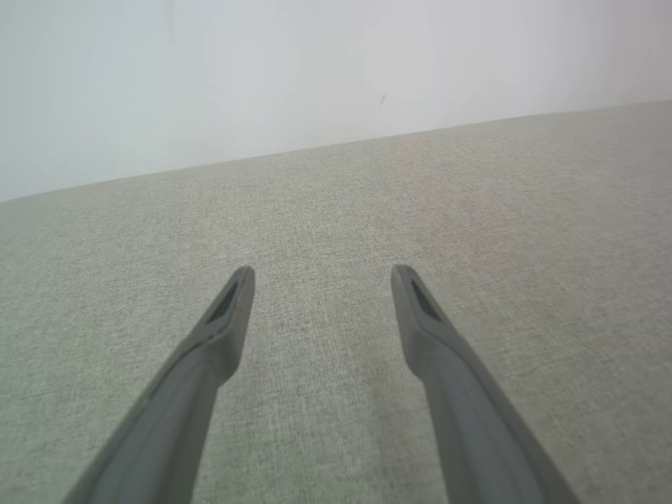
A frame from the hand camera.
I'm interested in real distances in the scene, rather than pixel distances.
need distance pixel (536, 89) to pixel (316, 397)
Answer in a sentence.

The straight-line distance between pixel (536, 89) and pixel (316, 397) is 25.8 inches.

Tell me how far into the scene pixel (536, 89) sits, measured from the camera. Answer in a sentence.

Seen from the camera, pixel (536, 89) lies at a depth of 23.0 inches.

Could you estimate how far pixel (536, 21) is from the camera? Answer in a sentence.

The distance from the camera to pixel (536, 21) is 20.5 inches.

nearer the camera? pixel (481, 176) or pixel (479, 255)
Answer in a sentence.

Of pixel (481, 176) and pixel (479, 255), the shallower in depth is pixel (479, 255).

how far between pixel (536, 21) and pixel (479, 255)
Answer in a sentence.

The Euclidean distance from pixel (536, 21) to pixel (479, 255) measures 20.7 inches.

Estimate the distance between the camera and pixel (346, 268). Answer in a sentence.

In camera coordinates, pixel (346, 268) has a depth of 7.5 inches.

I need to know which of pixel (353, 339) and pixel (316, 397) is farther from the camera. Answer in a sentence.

Ranking pixel (353, 339) and pixel (316, 397) by depth, the farther comes out as pixel (353, 339).

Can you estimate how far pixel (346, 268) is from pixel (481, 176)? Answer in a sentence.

The distance of pixel (481, 176) from pixel (346, 268) is about 5.9 inches.

